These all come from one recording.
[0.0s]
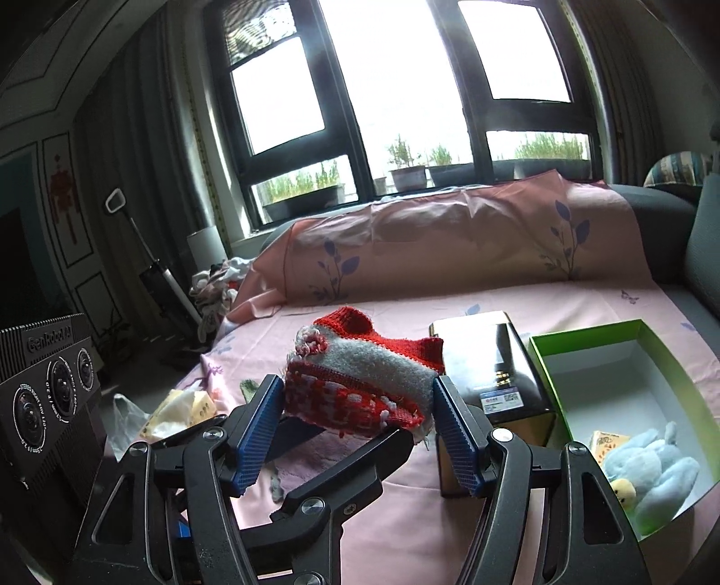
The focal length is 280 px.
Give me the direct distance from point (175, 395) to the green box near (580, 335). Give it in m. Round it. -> It comes to 0.61 metres.
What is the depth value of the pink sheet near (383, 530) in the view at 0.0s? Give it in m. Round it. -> Maybe 0.20 metres.
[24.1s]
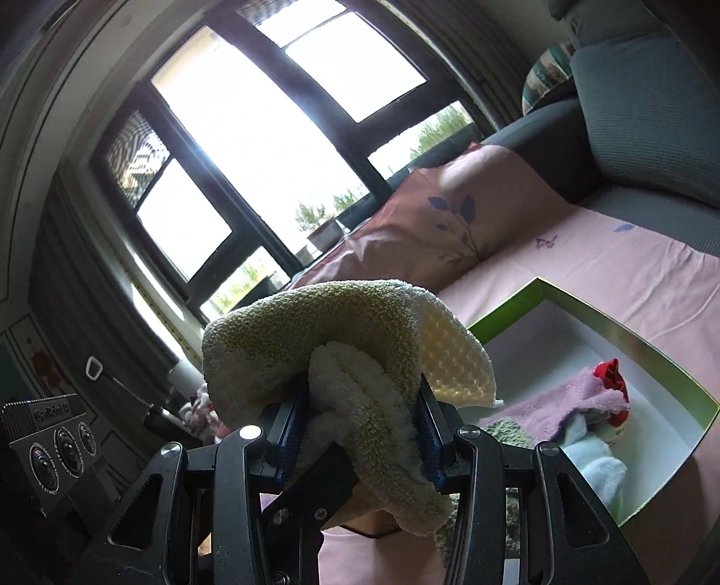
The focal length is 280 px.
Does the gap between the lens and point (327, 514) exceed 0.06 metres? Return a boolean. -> true
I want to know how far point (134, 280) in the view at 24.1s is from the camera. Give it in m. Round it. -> Estimated at 1.22 metres.
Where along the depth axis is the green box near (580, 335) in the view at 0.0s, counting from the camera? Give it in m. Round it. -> 0.27 metres from the camera.
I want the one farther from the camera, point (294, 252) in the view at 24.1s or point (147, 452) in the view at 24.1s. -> Point (147, 452) in the view at 24.1s is the more distant one.
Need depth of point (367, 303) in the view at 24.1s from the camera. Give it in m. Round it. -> Approximately 0.10 metres.
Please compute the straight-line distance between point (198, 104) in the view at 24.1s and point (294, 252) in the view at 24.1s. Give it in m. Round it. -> It's about 1.03 metres.
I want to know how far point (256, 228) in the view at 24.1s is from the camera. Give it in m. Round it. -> Close to 1.25 metres.
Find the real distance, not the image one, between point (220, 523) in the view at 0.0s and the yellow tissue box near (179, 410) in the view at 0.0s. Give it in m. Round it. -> Around 0.39 metres, point to point.
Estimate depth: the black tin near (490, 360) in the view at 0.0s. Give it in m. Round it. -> About 0.21 metres.
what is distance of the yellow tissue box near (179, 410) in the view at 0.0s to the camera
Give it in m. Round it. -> 0.34 metres.
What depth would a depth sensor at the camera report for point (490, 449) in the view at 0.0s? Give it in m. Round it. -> Maybe 0.07 metres.
